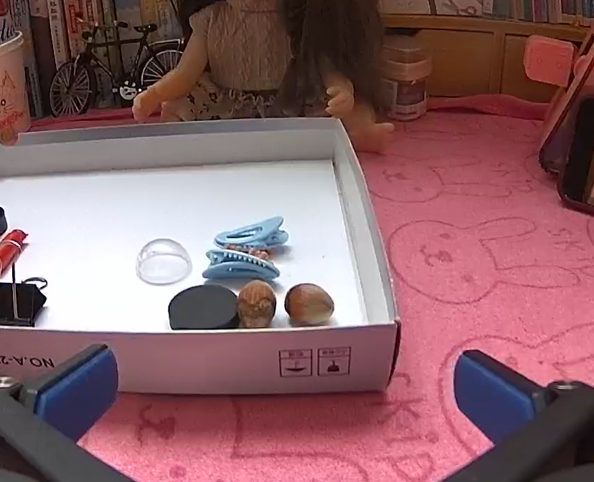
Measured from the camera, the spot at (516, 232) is 0.314 metres away.
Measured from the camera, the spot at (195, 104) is 0.459 metres away.
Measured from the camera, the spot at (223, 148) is 0.387 metres away.
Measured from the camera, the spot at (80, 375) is 0.109 metres away.
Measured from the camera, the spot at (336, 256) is 0.289 metres away.
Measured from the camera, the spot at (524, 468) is 0.064 metres away.
